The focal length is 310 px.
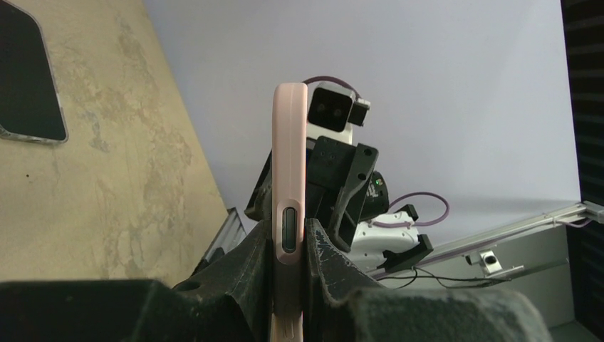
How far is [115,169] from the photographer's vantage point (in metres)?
0.409

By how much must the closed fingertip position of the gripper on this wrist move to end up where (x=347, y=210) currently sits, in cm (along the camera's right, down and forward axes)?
(4.4, 0.7, 12.4)

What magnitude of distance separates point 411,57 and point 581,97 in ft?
7.002

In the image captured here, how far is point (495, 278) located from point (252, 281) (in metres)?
0.861

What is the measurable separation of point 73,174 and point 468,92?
807mm

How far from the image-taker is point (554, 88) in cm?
75.0

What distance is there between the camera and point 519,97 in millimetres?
756

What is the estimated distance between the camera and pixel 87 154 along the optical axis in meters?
0.367

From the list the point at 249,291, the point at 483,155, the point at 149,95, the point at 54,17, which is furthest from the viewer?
the point at 483,155

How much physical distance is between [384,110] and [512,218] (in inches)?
18.76

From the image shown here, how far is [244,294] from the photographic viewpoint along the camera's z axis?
62mm

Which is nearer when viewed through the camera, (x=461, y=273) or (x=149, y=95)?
(x=149, y=95)

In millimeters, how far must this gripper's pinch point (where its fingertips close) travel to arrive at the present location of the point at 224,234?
599

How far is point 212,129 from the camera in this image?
2.532ft

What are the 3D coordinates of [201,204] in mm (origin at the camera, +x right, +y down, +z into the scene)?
(-222, 65, 646)

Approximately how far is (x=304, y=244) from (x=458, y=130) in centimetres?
78.4

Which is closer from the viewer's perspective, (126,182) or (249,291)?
(249,291)

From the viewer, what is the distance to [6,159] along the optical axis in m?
0.270

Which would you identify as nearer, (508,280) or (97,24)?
(97,24)

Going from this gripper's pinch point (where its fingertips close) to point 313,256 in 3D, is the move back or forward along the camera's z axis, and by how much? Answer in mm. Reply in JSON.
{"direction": "back", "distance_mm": 54}

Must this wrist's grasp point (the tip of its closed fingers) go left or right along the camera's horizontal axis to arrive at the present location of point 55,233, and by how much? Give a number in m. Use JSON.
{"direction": "left", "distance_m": 0.236}

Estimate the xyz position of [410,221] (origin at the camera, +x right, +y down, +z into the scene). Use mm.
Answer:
(184, 85, 541)

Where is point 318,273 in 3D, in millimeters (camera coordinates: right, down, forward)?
(3, 26, 81)

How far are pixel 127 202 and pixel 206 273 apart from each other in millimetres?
396

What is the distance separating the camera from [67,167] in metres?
0.331

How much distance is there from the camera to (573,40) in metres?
2.011

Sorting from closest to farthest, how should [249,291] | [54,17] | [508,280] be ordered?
1. [249,291]
2. [54,17]
3. [508,280]
